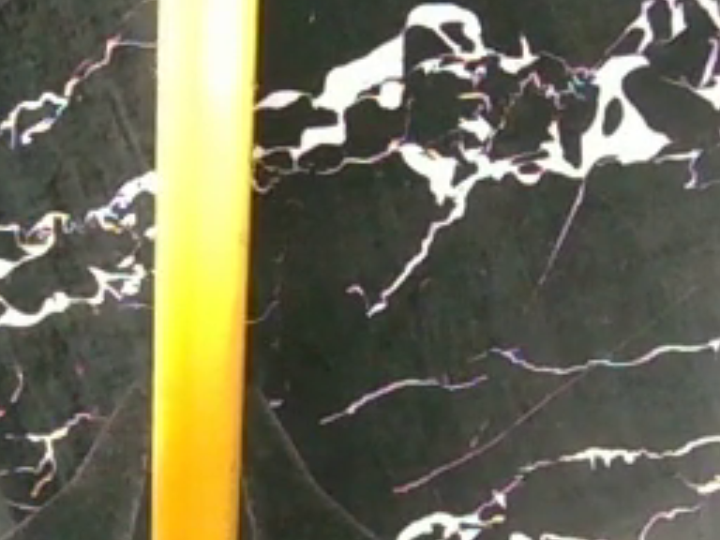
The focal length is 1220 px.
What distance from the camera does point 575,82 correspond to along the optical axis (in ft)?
1.064

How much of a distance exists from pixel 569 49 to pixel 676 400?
0.098m

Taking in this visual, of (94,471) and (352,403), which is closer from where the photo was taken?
(94,471)

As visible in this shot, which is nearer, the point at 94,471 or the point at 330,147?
the point at 94,471

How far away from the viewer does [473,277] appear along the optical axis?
0.346 metres

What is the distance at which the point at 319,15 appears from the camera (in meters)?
0.341

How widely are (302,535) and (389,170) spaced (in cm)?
25.6

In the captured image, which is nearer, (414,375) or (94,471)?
(94,471)

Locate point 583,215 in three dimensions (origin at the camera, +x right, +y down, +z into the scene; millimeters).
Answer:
(58, -15, 333)

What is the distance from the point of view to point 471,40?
330 millimetres

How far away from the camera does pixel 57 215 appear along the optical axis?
1.268 ft

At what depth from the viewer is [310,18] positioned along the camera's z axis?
1.122ft

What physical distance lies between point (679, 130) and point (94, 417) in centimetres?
20.6

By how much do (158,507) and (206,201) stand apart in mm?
23

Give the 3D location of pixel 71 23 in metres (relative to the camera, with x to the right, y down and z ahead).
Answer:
(-0.089, -0.076, 0.367)

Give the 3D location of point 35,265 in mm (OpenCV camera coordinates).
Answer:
(-108, -1, 394)

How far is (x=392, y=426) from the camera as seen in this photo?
0.366 m

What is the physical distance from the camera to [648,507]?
1.142 ft

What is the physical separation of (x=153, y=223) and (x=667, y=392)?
0.158m

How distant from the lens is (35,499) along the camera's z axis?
41.9cm

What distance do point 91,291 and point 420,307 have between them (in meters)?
0.110
